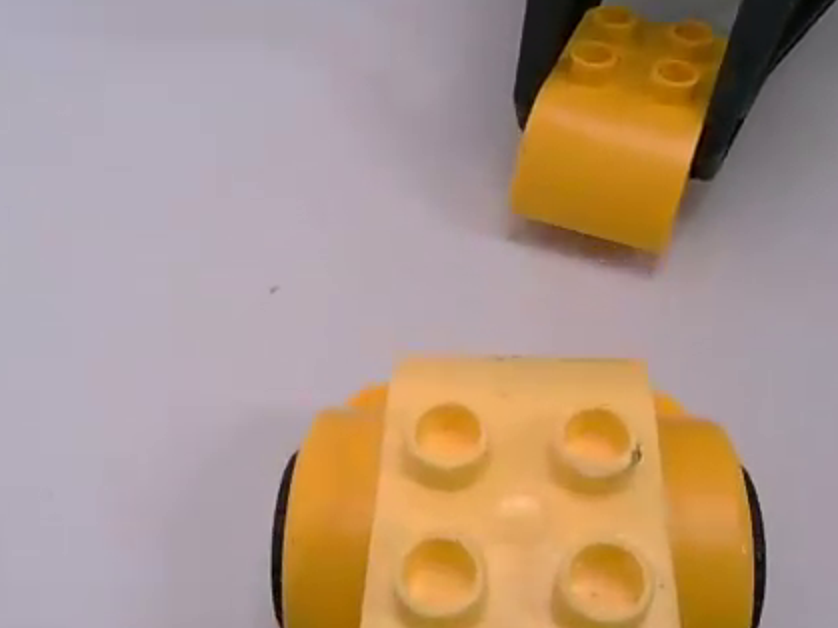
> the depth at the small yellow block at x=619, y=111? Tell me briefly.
About 14.8 cm from the camera.
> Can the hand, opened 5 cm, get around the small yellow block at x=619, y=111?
Yes
